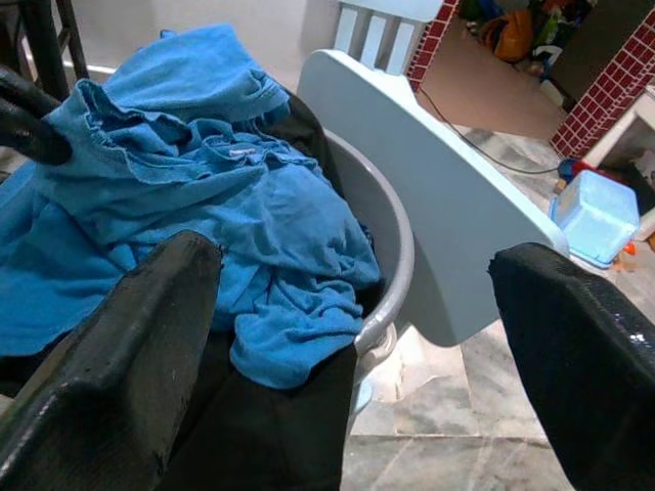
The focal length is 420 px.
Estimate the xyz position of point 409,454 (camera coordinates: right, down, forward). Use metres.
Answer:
(0.178, 0.449, 0.875)

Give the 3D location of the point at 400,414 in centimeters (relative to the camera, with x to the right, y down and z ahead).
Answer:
(16.8, 38.6, 92.7)

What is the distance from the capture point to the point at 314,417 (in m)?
0.23

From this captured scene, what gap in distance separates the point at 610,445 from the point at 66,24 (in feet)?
4.51

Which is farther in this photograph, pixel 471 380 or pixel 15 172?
pixel 471 380

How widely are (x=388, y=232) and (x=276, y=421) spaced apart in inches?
8.99

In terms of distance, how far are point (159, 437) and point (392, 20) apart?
1450 millimetres

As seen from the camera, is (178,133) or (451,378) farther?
(451,378)

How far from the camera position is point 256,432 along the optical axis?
0.22 m

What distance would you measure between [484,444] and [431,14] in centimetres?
120.9

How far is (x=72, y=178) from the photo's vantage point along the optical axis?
24.8cm

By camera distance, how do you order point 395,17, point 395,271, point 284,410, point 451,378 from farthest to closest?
1. point 395,17
2. point 451,378
3. point 395,271
4. point 284,410

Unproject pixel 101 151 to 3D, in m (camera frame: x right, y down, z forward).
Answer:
(-0.131, -0.053, 0.244)

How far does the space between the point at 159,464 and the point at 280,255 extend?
21.1 cm

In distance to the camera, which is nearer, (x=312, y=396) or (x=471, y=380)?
(x=312, y=396)

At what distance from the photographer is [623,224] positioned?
1.35 m

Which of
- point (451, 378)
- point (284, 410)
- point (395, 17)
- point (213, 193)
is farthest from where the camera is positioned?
point (395, 17)

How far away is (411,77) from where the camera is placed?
1.48 metres

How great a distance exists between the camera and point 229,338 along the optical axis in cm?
25.3

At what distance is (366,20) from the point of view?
1.30 meters

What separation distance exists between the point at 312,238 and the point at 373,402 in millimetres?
742

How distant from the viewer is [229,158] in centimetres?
27.6

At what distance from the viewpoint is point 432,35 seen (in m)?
1.38
